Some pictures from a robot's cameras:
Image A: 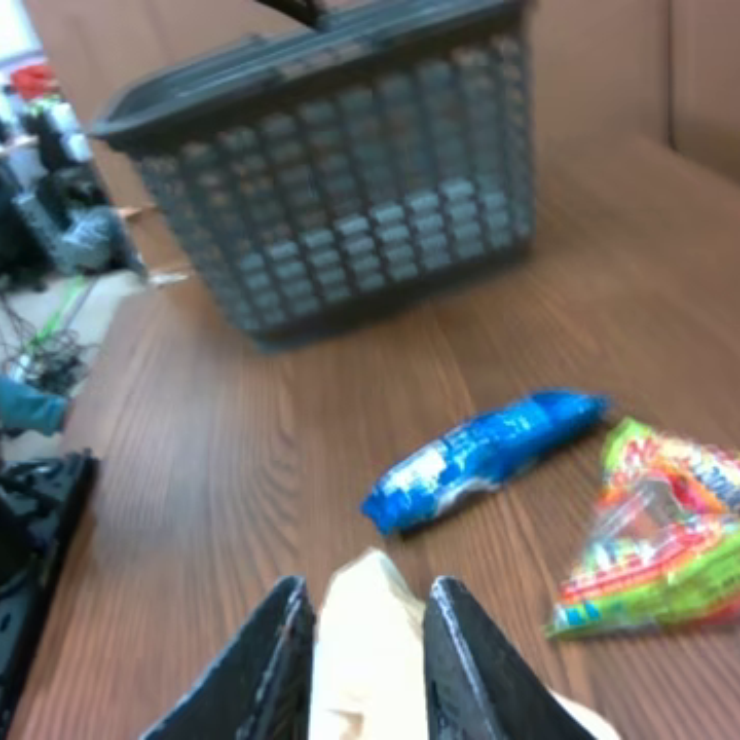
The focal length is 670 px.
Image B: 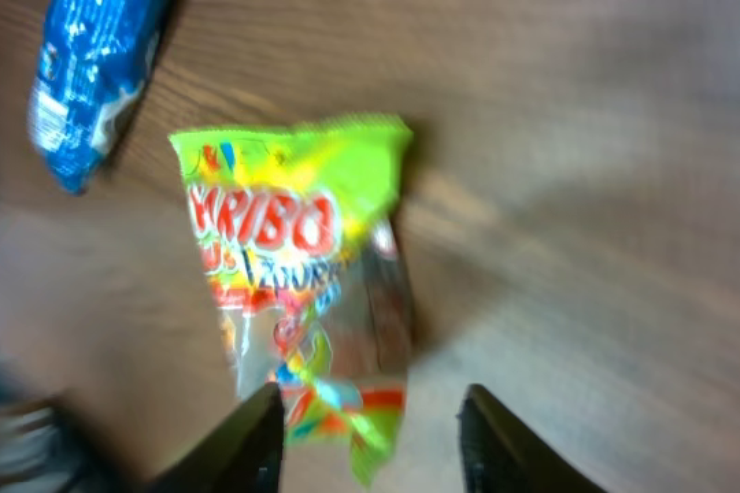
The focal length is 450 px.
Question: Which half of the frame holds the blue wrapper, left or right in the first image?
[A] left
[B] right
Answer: B

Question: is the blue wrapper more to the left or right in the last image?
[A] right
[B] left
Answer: B

